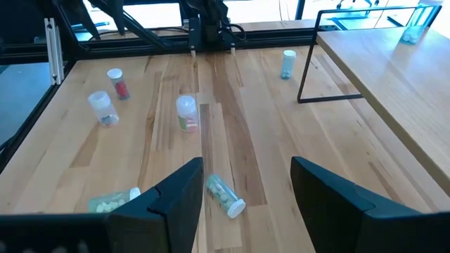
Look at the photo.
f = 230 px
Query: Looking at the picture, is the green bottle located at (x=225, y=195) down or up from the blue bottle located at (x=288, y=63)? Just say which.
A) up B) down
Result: B
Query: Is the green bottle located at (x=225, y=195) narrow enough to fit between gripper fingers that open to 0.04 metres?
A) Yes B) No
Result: A
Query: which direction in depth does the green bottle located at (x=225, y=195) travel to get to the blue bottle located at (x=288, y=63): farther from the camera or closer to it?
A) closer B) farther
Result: B
